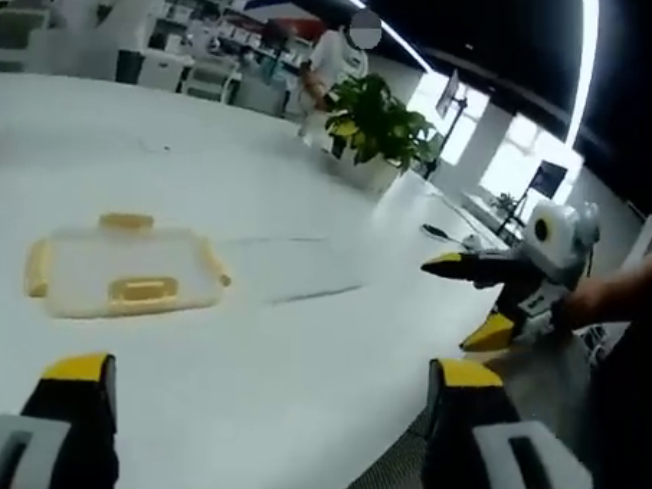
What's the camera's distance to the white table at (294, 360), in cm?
27.5 centimetres

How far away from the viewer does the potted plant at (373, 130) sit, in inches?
31.6 inches

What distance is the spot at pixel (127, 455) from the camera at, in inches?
5.0 inches

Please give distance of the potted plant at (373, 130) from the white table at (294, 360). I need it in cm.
69.6 centimetres

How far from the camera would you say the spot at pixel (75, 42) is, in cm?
71.4 centimetres

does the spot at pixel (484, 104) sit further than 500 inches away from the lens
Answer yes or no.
no

